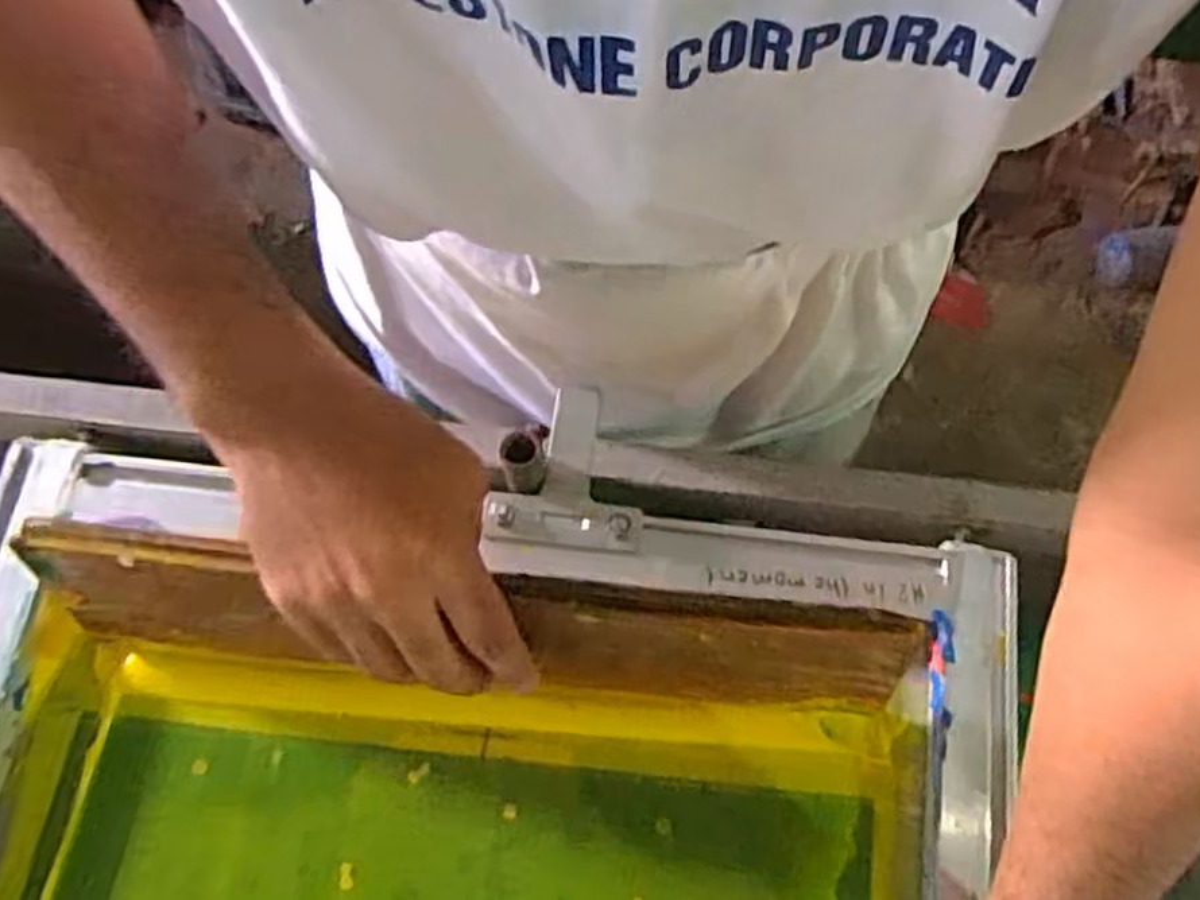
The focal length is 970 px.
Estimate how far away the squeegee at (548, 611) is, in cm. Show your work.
Edge pixels: (32, 566), (921, 666)
Real span ≈ 40.3 cm
Apparent span = √((921 - 32)² + (666 - 566)²) = 895 px
Depth = focal length × real span / apparent span = 970 × 40.3 / 895 = 43.7 cm
